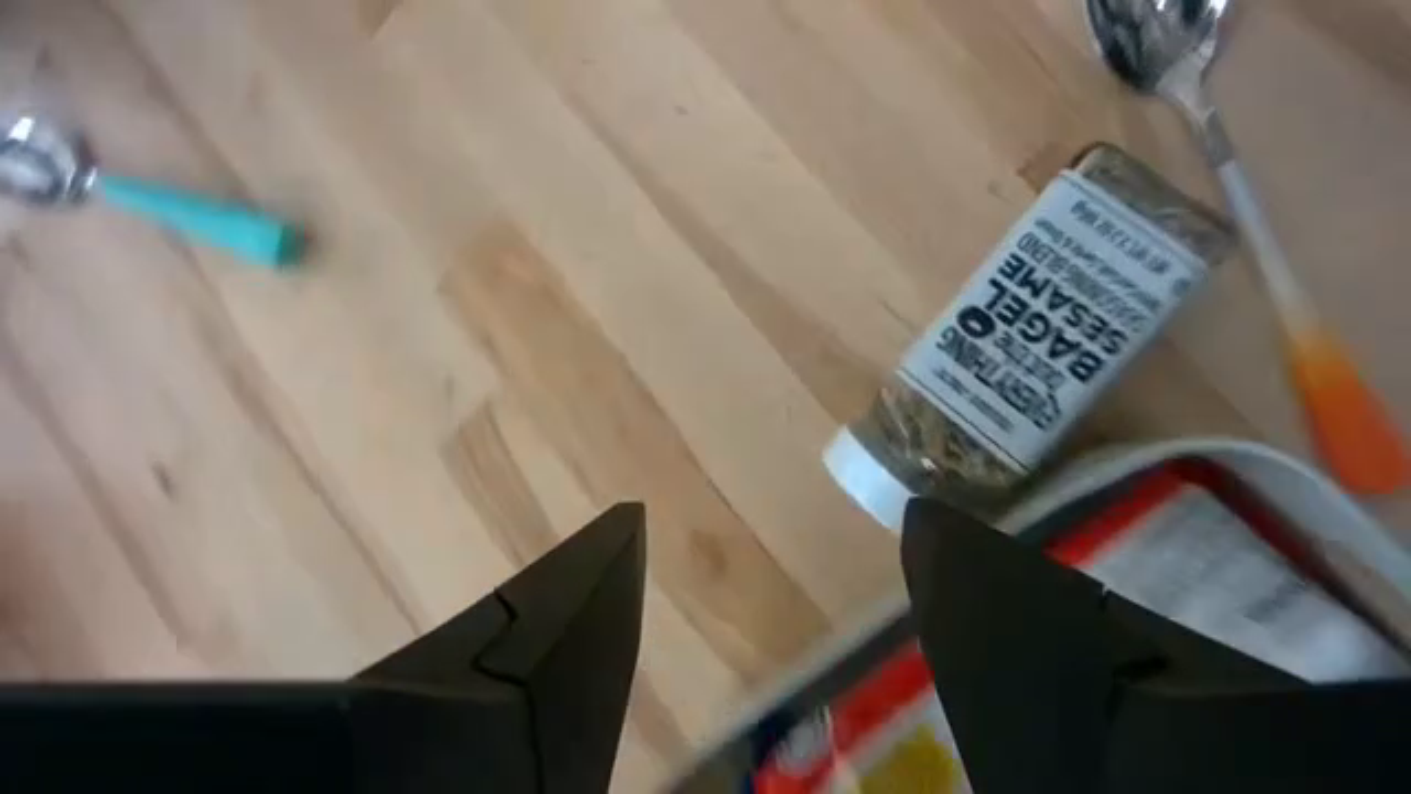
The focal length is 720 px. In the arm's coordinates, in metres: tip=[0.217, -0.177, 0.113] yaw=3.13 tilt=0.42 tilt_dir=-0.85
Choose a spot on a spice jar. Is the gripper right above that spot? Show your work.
Spice jar: pixel (1032, 336)
Going straight down, the gripper lands at: (845, 461)
Gap right in the image ≈ 0.047 m
Gap up in the image ≈ 0.033 m
Image right, in the arm's axes = (cos(yaw), sin(yaw)) = (cos(3.13), sin(3.13)) = (-1.000, 0.012)
Image up, in the arm's axes = (-sin(yaw), cos(yaw)) = (-0.012, -1.000)
Move = gap right × image right + gap up × image up = 0.047 × (-1.000, 0.012) + 0.033 × (-0.012, -1.000) = (-0.047, -0.032) m
Goal = tip + move = (0.217, -0.177) + (-0.047, -0.032) = (0.170, -0.209) m
Length of the move = √((-0.047)² + (-0.032)²) = 0.057 m
Lined up (within 0.02 m)? 0.057 ≥ 0.02, so no
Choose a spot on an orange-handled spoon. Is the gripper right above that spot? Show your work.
Orange-handled spoon: pixel (1251, 210)
Going straight down, the gripper lands at: (845, 461)
Gap right in the image ≈ 0.106 m
Gap up in the image ≈ 0.068 m
Image right, in the arm's axes = (cos(yaw), sin(yaw)) = (cos(3.13), sin(3.13)) = (-1.000, 0.012)
Image up, in the arm's axes = (-sin(yaw), cos(yaw)) = (-0.012, -1.000)
Move = gap right × image right + gap up × image up = 0.106 × (-1.000, 0.012) + 0.068 × (-0.012, -1.000) = (-0.107, -0.067) m
Goal = tip + move = (0.217, -0.177) + (-0.107, -0.067) = (0.110, -0.244) m
Length of the move = √((-0.107)² + (-0.067)²) = 0.126 m
Lined up (within 0.02 m)? 0.126 ≥ 0.02, so no
